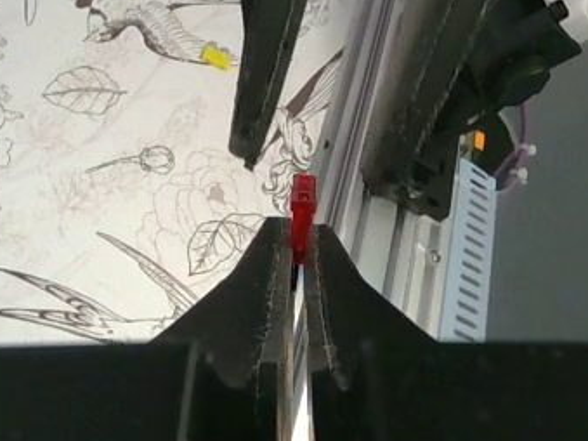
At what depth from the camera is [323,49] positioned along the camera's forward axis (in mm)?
517

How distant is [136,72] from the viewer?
42.8cm

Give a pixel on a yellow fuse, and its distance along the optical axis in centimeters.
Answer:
[214,58], 46.3 centimeters

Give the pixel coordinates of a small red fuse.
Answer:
(302, 212)

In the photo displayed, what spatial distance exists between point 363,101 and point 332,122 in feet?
0.13

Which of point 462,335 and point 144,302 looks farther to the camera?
point 462,335

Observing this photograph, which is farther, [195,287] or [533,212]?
[533,212]

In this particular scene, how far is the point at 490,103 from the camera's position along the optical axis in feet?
1.50

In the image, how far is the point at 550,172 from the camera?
0.59 m

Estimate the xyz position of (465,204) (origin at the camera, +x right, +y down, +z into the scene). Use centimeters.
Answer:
(13.3, -1.3, 52.4)

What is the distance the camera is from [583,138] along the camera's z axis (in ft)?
2.09

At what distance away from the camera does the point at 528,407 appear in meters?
0.03

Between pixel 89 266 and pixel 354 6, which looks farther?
pixel 354 6

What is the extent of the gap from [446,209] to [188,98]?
0.21 m

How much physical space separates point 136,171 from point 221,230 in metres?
0.06

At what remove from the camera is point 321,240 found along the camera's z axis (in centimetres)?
12.8

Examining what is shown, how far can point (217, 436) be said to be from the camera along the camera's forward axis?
42 millimetres

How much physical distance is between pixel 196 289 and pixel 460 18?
30.4cm

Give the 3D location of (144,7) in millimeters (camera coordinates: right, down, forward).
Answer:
(-101, -144, 449)
